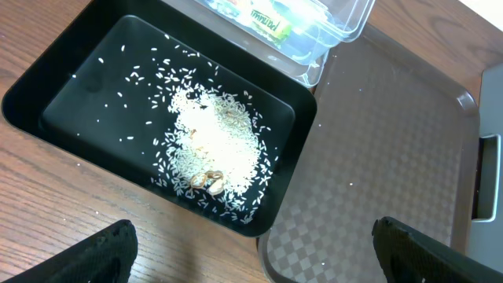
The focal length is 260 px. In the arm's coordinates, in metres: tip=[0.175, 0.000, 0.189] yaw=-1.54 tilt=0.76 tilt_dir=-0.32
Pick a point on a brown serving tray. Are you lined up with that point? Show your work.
Brown serving tray: at (387, 165)
Going straight down, the gripper lands at: (195, 216)
Error right in the image ≈ 0.271 m
Error up in the image ≈ 0.071 m
Image right, in the arm's axes = (cos(yaw), sin(yaw)) = (cos(-1.54), sin(-1.54)) = (0.031, -1.000)
Image up, in the arm's axes = (-sin(yaw), cos(yaw)) = (1.000, 0.031)
Move = error right × image right + error up × image up = 0.271 × (0.031, -1.000) + 0.071 × (1.000, 0.031) = (0.079, -0.269) m
New position = tip + move = (0.175, 0.000) + (0.079, -0.269) = (0.254, -0.269) m
Distance to move = √(0.079² + (-0.269)²) = 0.280 m
Lined up (within 0.02 m)? 0.280 ≥ 0.02, so no
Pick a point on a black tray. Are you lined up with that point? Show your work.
Black tray: at (53, 106)
Going straight down, the gripper lands at: (195, 216)
Error right in the image ≈ -0.152 m
Error up in the image ≈ 0.109 m
Image right, in the arm's axes = (cos(yaw), sin(yaw)) = (cos(-1.54), sin(-1.54)) = (0.031, -1.000)
Image up, in the arm's axes = (-sin(yaw), cos(yaw)) = (1.000, 0.031)
Move = error right × image right + error up × image up = -0.152 × (0.031, -1.000) + 0.109 × (1.000, 0.031) = (0.104, 0.155) m
New position = tip + move = (0.175, 0.000) + (0.104, 0.155) = (0.279, 0.155) m
Distance to move = √(0.104² + 0.155²) = 0.187 m
Lined up (within 0.02 m)? 0.187 ≥ 0.02, so no
